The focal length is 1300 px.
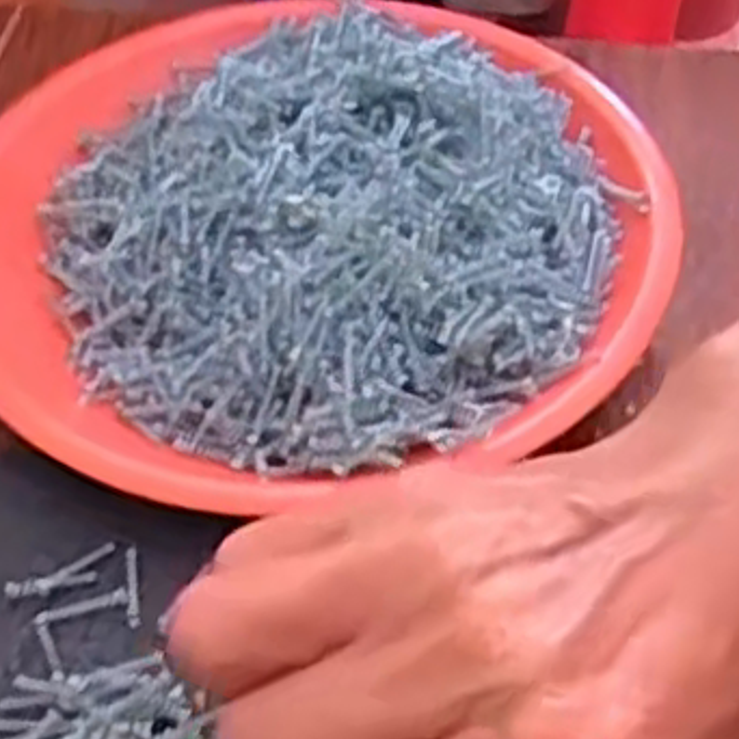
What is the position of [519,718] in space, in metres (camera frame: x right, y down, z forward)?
(0.023, 0.053, 0.195)

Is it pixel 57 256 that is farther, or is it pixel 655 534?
pixel 57 256

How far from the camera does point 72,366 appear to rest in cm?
34.6

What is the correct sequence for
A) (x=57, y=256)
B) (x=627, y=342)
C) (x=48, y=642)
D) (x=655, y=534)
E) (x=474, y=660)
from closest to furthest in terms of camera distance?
1. (x=474, y=660)
2. (x=655, y=534)
3. (x=48, y=642)
4. (x=627, y=342)
5. (x=57, y=256)

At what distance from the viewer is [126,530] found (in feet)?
1.019

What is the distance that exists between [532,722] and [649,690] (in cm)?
2.1

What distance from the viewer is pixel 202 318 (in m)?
0.338

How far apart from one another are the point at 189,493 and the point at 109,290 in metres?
0.080

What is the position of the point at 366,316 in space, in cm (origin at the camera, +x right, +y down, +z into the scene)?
(-0.1, -1.3, 32.0)

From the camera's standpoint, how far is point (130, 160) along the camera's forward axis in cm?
38.1

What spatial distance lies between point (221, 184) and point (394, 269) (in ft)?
0.189

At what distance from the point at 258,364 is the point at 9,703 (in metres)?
0.097

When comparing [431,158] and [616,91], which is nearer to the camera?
[431,158]

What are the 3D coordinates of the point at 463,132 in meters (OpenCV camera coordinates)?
(0.025, -0.063, 0.352)

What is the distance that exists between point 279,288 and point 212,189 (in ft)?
0.154

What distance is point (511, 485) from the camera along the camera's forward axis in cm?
23.0

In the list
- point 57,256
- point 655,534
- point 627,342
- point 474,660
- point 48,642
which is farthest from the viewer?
point 57,256

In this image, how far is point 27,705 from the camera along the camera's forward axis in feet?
0.922

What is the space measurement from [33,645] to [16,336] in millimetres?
88

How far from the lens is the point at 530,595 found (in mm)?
208

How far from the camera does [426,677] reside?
202 mm

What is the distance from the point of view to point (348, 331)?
318mm

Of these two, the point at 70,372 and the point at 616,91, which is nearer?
the point at 70,372
